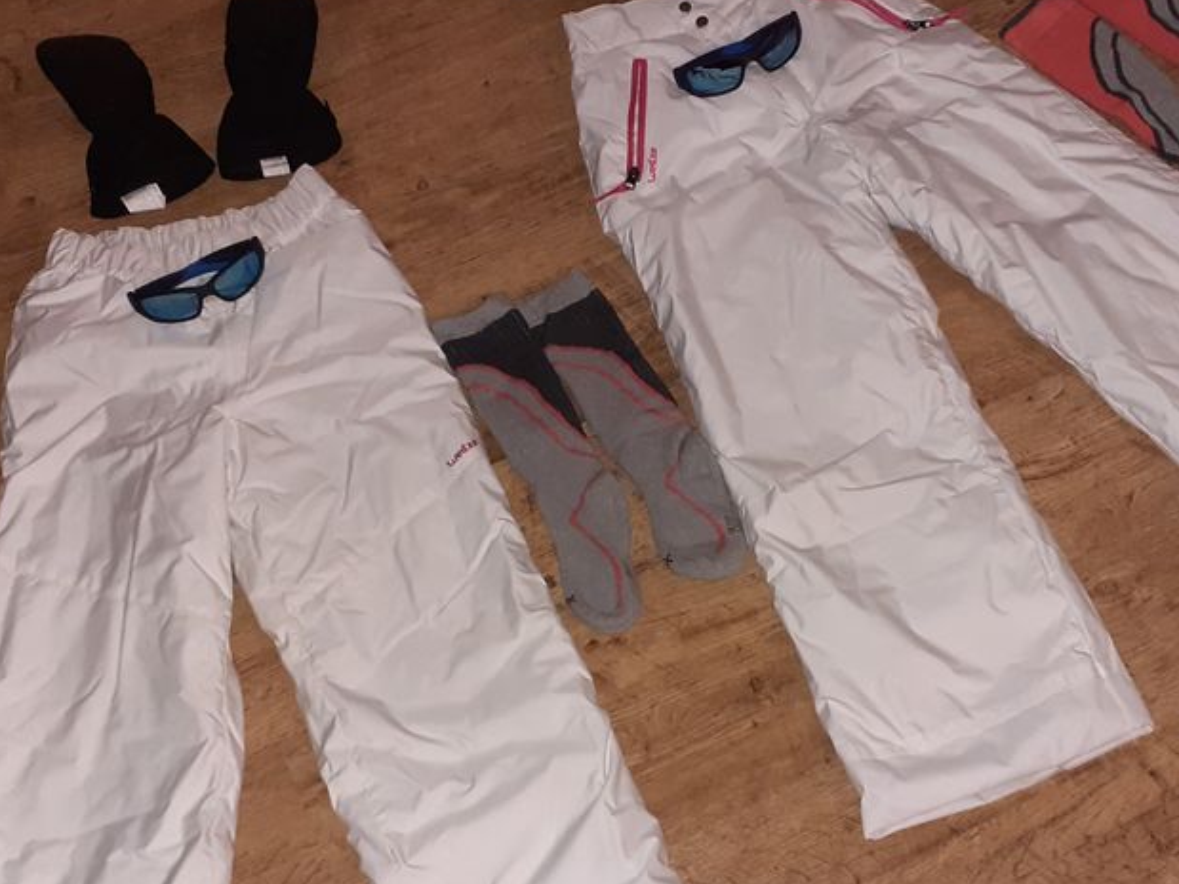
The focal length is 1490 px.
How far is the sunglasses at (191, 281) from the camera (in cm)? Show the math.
Opposite edges: (134, 311), (265, 250)
Real span ≈ 12.6 cm
Span in the image = sqrt((265 - 134)^2 + (311 - 250)^2) = 145 px
Distance = focal length * real span / span in the image = 1490 * 12.6 / 145 = 129.5 cm
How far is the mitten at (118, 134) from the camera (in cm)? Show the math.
Opposite edges: (96, 34), (159, 210)
Real span ≈ 18.1 cm
Span in the image = sqrt((159 - 96)^2 + (210 - 34)^2) = 187 px
Distance = focal length * real span / span in the image = 1490 * 18.1 / 187 = 144.2 cm
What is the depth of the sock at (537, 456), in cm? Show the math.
Opposite edges: (478, 307), (634, 623)
Real span ≈ 29.9 cm
Span in the image = sqrt((634 - 478)^2 + (623 - 307)^2) = 352 px
Distance = focal length * real span / span in the image = 1490 * 29.9 / 352 = 126.6 cm
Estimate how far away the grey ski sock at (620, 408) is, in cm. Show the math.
Opposite edges: (559, 281), (727, 574)
Real span ≈ 28.9 cm
Span in the image = sqrt((727 - 559)^2 + (574 - 281)^2) = 338 px
Distance = focal length * real span / span in the image = 1490 * 28.9 / 338 = 127.4 cm
